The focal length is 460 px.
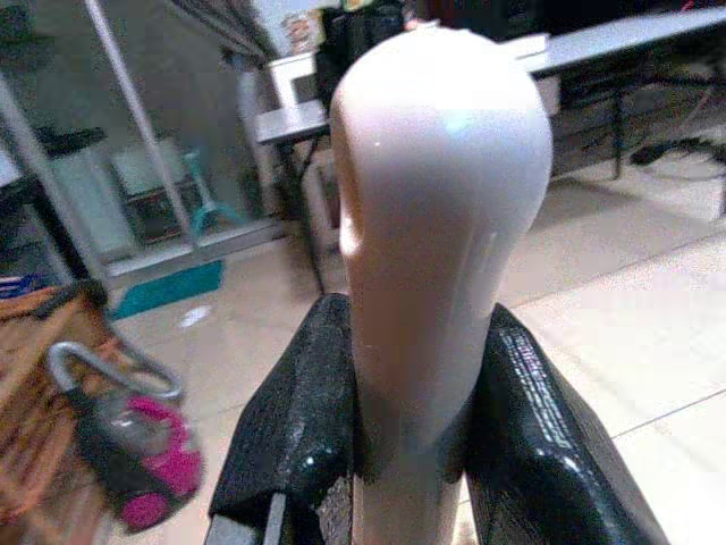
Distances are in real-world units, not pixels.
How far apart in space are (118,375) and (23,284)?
517 mm

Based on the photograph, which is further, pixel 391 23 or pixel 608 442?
pixel 391 23

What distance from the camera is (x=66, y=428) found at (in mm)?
1070

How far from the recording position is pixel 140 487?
982 millimetres

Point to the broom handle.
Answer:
[437, 204]

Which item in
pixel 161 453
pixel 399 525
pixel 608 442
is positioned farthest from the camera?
pixel 161 453

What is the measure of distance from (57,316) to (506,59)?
1.34 meters

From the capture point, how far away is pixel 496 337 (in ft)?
0.23

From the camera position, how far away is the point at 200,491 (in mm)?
1067

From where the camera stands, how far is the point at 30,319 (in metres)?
1.12

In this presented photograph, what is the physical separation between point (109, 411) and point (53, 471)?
16.0 centimetres

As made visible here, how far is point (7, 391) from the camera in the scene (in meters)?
0.90

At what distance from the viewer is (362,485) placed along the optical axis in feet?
0.26

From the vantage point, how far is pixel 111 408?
1011 millimetres

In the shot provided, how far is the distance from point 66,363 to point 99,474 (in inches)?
11.27

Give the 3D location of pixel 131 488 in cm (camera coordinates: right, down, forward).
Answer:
(-50.3, 46.2, 97.7)

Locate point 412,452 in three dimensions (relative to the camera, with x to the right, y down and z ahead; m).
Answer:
(0.007, 0.027, 0.069)

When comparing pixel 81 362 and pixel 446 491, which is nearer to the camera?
pixel 446 491
